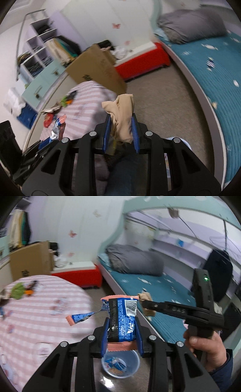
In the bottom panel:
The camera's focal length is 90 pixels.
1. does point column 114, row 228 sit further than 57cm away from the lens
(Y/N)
Y
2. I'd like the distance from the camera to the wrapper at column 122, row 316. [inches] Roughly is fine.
About 4in.
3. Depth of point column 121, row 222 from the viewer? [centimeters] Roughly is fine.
About 123cm.
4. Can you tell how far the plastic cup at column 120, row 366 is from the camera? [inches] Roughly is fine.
Around 25in.
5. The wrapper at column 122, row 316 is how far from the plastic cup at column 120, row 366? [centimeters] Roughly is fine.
About 77cm, straight-line.
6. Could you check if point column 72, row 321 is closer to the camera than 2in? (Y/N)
N
